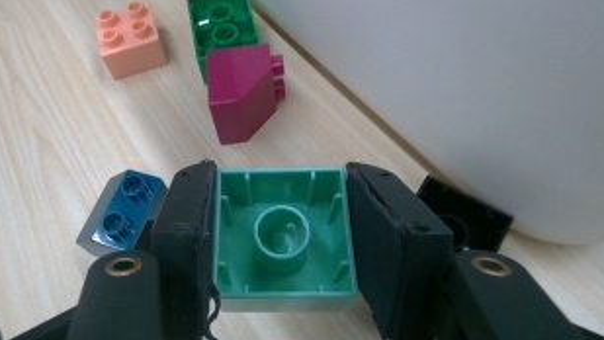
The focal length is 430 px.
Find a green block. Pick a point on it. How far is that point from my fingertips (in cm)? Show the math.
Where the fingertips would meet: pixel (277, 192), depth ~ 11.2 cm
Green block: pixel (303, 241), depth ~ 9.3 cm
Ahead = object depth - fingertip depth = 9.3 - 11.2 = -1.9 cm
Right of the fingertips ~ 0.4 cm
Down from the fingertips ~ 1.0 cm
Straight-line distance = sqrt(ahead**2 + right**2 + down**2) = sqrt((-1.9)**2 + 0.4**2 + 1.0**2) = 2.2 cm
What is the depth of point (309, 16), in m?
0.190
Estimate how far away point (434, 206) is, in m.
0.156
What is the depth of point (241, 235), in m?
0.106
